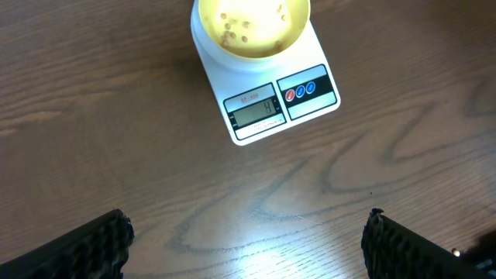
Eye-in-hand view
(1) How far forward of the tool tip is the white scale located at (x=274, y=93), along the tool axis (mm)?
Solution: 244 millimeters
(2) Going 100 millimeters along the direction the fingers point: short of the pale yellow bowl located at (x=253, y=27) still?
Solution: yes
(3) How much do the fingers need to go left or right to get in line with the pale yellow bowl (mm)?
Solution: right: 5 millimeters
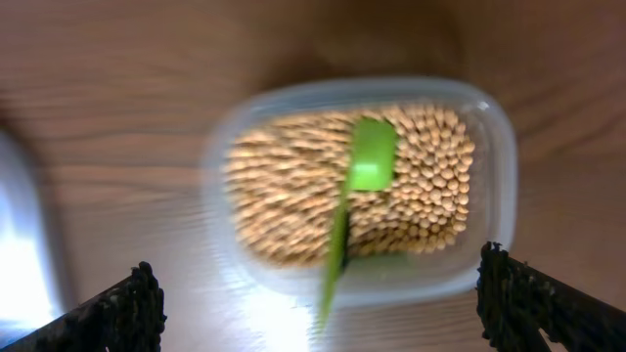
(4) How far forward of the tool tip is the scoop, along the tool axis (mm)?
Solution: 102 millimeters
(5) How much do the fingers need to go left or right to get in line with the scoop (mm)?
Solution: right: 37 millimeters
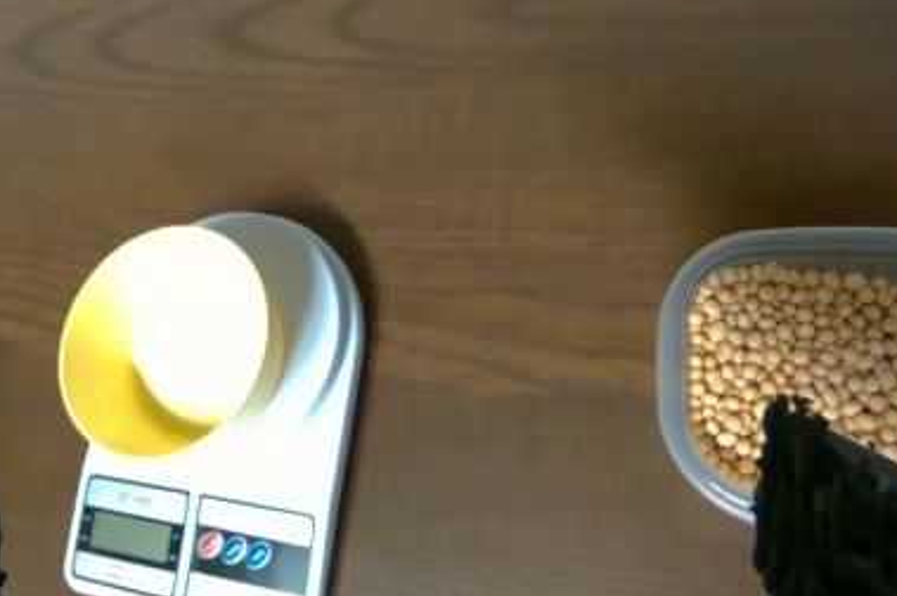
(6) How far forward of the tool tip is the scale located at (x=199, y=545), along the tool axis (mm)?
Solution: 224 millimeters
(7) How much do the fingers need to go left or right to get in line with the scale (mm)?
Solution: left: 81 millimeters
